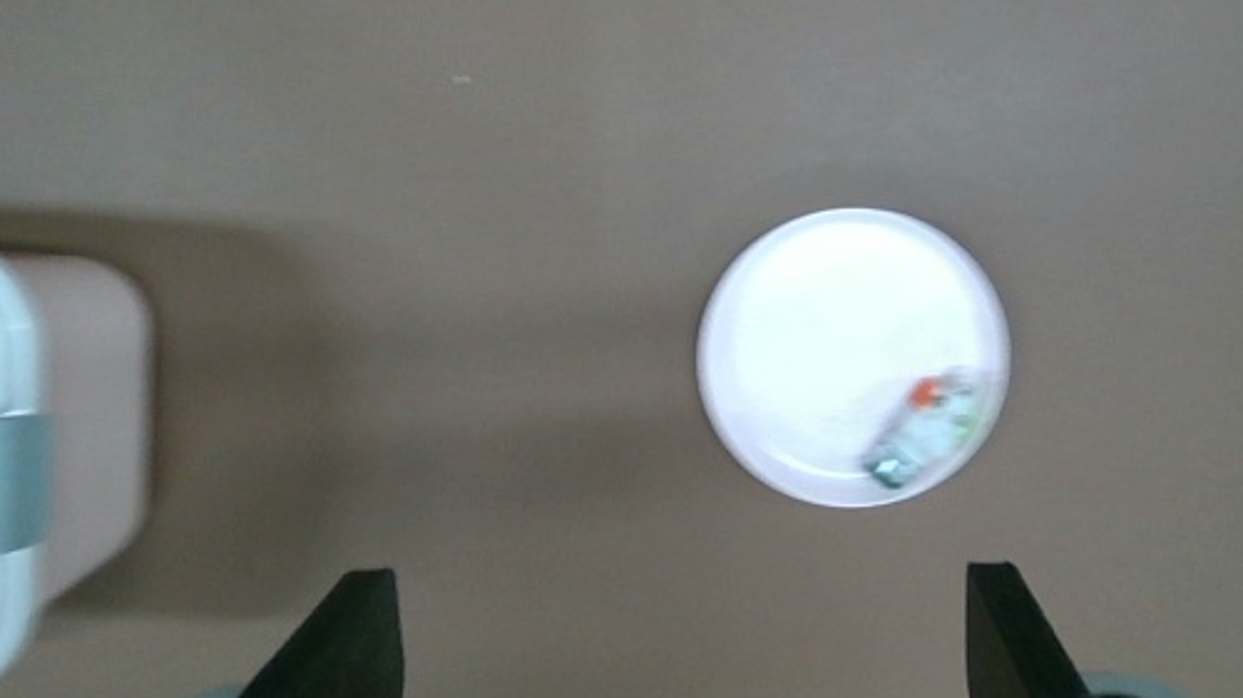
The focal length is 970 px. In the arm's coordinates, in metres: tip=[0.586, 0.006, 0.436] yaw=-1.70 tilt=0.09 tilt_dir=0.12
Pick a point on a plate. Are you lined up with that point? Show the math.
Plate: pixel (853, 316)
Where the gripper would land: (738, 310)
Offset right in the picture ≈ 0.071 m
Offset up in the picture ≈ -0.006 m
Picture right, in the arm's axes = (cos(yaw), sin(yaw)) = (cos(-1.70), sin(-1.70)) = (-0.129, -0.992)
Picture up, in the arm's axes = (-sin(yaw), cos(yaw)) = (0.992, -0.129)
Move = offset right × picture right + offset up × picture up = 0.071 × (-0.129, -0.992) + (-0.006) × (0.992, -0.129) = (-0.015, -0.070) m
Goal = tip + move = (0.586, 0.006) + (-0.015, -0.070) = (0.571, -0.064) m
Distance to move = √((-0.015)² + (-0.070)²) = 0.072 m
Lined up (within 0.02 m)? 0.072 ≥ 0.02, so no
